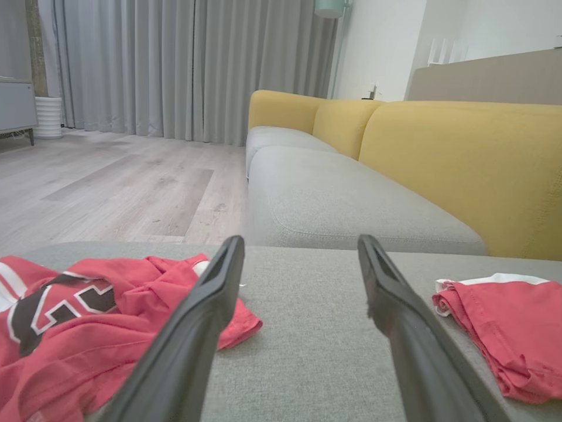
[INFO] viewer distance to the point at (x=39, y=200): 142 cm.
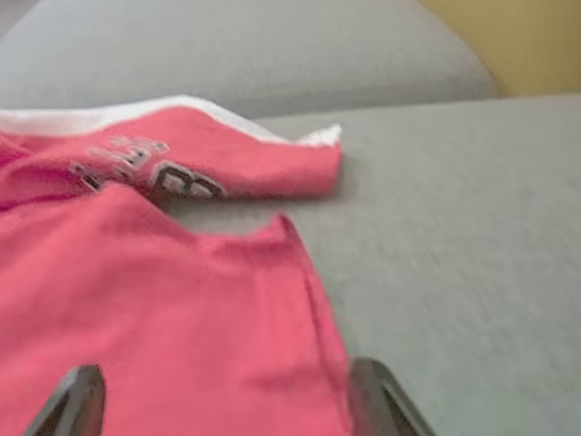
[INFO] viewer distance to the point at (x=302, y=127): 37 cm.
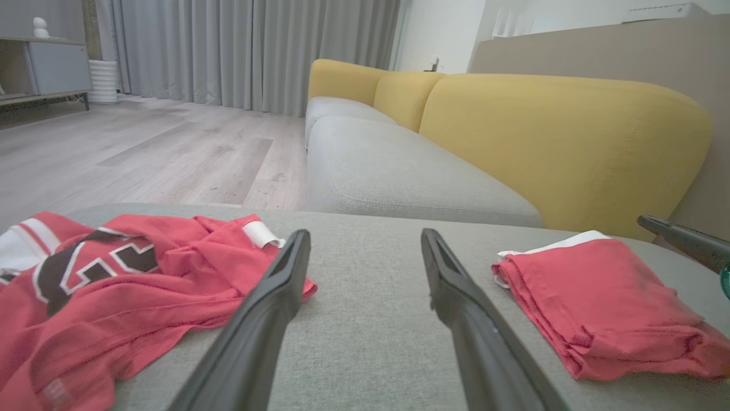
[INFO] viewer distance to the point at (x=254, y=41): 302 cm.
